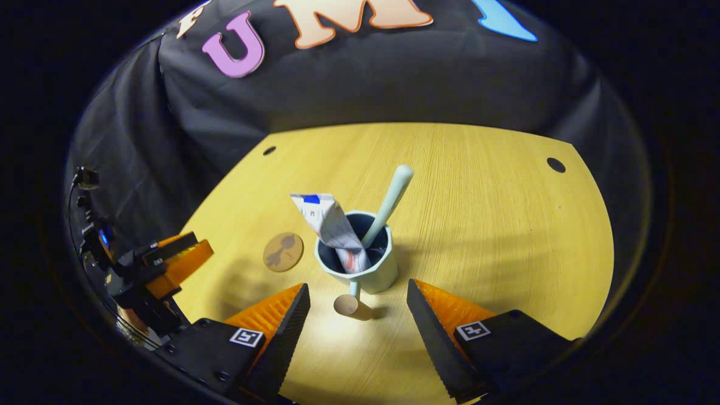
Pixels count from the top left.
From the look of it, the point at (400, 254) is 10.0 inches from the camera.
From the viewpoint of this photo, the point at (467, 193) is 11.4 inches away.
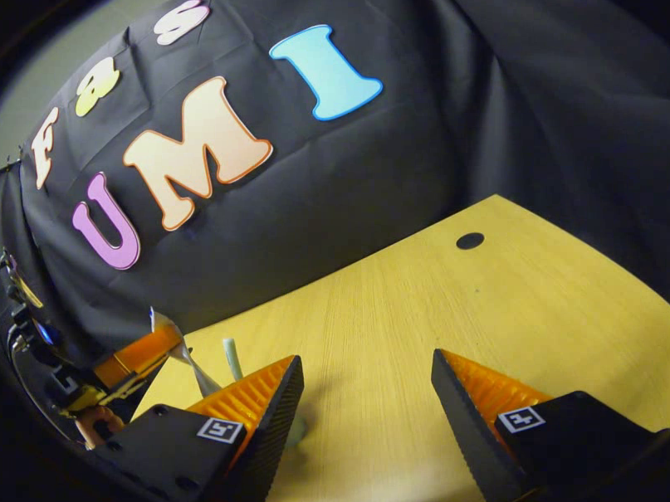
From the look of it, the point at (366, 85) is 18.9 inches from the camera.
From the viewpoint of this photo, the point at (398, 53) is 17.2 inches away.
